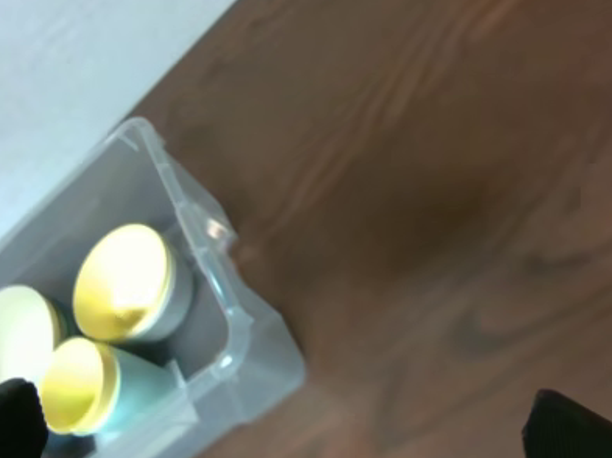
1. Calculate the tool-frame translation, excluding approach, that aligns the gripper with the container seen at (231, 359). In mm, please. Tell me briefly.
Go 30 mm to the left and 125 mm down.
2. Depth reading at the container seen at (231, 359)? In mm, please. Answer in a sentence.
The range from the camera to the container seen at (231, 359) is 315 mm.
